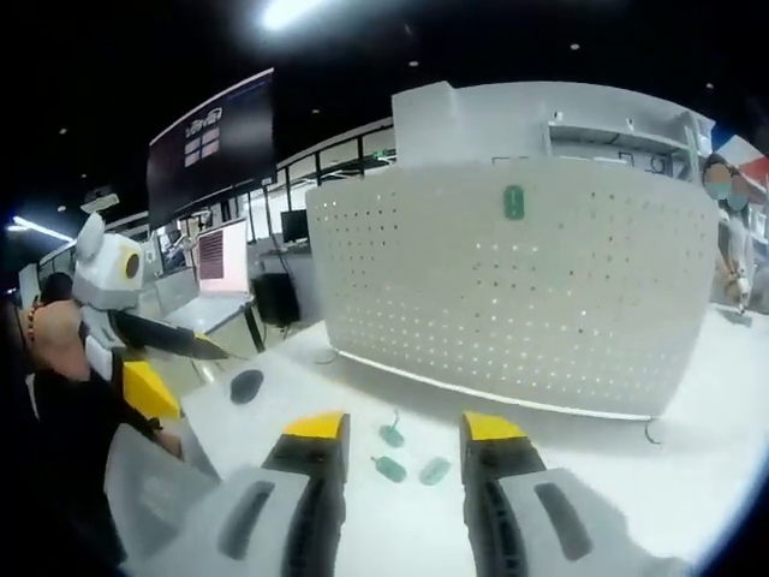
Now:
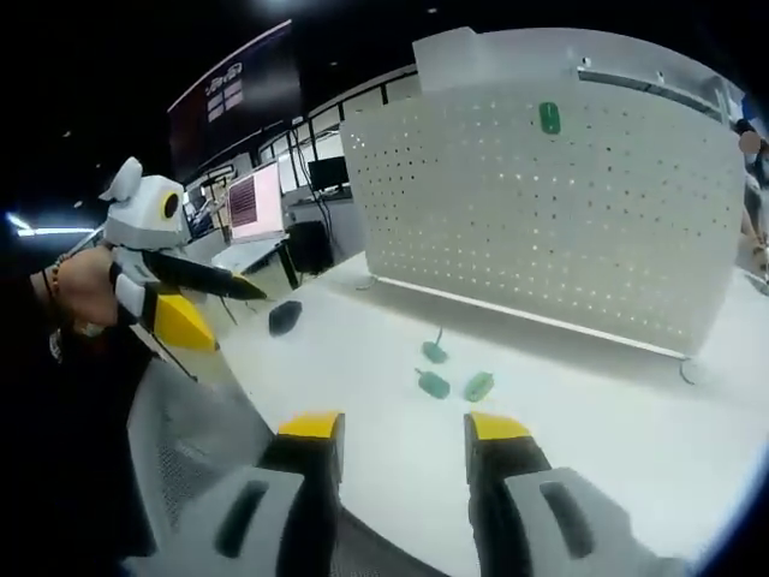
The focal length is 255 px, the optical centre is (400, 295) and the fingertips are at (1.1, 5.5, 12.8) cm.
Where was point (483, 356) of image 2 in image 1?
[439, 440]
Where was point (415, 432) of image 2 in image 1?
[373, 513]
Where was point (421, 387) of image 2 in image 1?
[378, 471]
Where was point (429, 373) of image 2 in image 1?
[386, 458]
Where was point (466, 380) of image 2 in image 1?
[422, 465]
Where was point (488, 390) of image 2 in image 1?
[444, 474]
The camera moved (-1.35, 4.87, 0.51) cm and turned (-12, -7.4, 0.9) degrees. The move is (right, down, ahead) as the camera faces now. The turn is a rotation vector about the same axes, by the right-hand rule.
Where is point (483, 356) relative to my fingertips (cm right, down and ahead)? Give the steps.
Match in image 1: (439, 440)
Lens distortion: too large to triangulate
Estimated depth ≈ 34.5 cm
Right of the camera ≈ 12.0 cm
Down from the camera ≈ 8.8 cm
From the fingertips = (right, down, depth) − fingertips = (12.0, 8.8, 34.5) − (1.1, 5.5, 12.8) = (10.9, 3.3, 21.7) cm
Between the fingers? no
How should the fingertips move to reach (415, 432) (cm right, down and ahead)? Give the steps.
Match in image 1: (373, 513)
Lens distortion: too large to triangulate
Estimated depth ≈ 26.0 cm
Right of the camera ≈ 1.7 cm
Down from the camera ≈ 15.6 cm
From the fingertips = (right, down, depth) − fingertips = (1.7, 15.6, 26.0) − (1.1, 5.5, 12.8) = (0.6, 10.1, 13.2) cm
Between the fingers? no
